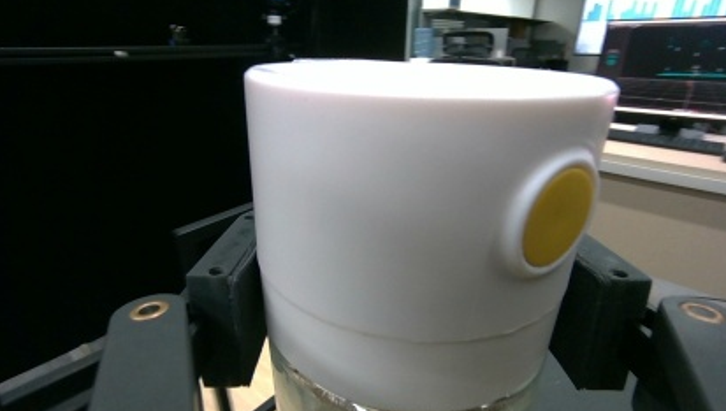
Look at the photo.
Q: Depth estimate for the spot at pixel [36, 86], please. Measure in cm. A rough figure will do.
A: Somewhere near 88 centimeters.
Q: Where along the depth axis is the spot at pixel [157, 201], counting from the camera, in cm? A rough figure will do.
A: The camera is 115 centimeters from the spot at pixel [157, 201].
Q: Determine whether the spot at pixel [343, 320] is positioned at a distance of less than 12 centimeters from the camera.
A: Yes
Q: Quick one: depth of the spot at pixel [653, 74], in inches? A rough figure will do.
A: I'd say 57 inches.
